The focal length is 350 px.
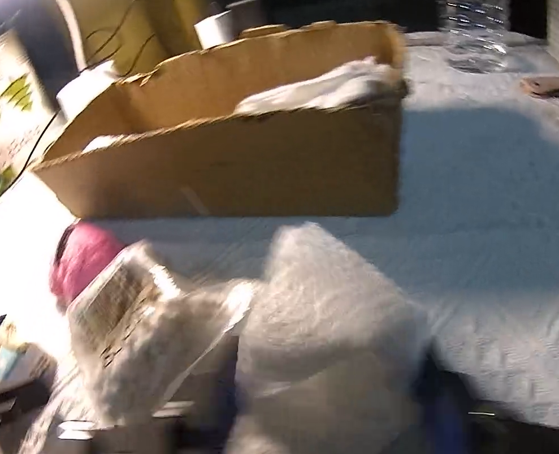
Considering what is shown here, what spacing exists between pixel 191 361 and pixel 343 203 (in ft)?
0.334

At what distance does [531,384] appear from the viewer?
0.090 metres

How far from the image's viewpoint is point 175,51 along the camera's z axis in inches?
23.07

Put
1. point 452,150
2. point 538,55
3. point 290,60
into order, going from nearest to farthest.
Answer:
point 452,150, point 290,60, point 538,55

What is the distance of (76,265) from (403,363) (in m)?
0.176

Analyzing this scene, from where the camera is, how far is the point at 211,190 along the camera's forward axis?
0.607 feet

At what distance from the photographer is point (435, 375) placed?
0.087 m

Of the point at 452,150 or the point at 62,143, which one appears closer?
the point at 452,150

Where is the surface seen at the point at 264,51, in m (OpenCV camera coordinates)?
(-0.015, -0.131, 0.237)

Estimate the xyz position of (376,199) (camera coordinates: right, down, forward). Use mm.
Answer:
(46, -13, 161)

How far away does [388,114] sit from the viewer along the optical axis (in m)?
0.123

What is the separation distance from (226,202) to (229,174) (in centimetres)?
2.5

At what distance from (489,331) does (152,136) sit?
0.170 metres

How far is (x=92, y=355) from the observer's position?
0.124 meters

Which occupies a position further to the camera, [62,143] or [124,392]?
[62,143]

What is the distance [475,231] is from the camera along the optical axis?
14.5 cm

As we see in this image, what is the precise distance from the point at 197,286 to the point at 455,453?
0.142 meters

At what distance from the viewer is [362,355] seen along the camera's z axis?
91 mm

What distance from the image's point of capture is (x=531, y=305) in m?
0.111

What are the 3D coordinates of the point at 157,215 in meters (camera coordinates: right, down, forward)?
(-0.082, -0.008, 0.223)

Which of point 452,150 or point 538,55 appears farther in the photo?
point 538,55

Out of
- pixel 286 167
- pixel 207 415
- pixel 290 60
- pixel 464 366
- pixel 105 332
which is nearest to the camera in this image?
pixel 207 415

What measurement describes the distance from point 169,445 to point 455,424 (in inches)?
2.65
